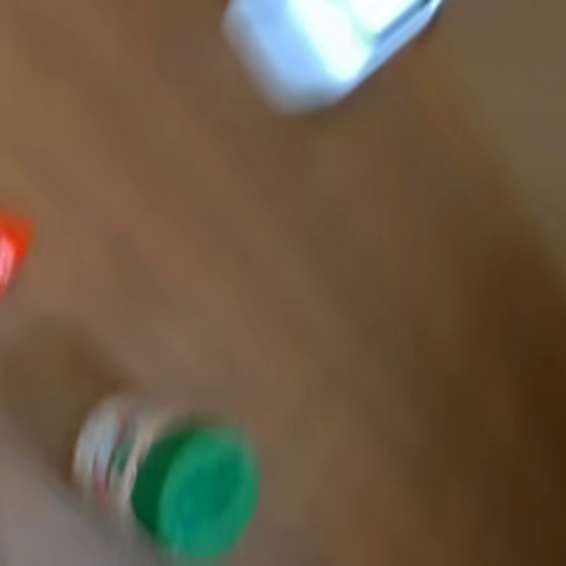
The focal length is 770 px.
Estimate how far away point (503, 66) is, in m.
0.63
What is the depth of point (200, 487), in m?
0.37
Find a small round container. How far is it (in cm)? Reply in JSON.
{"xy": [165, 463], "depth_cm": 36.3}
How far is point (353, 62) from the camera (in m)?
0.49
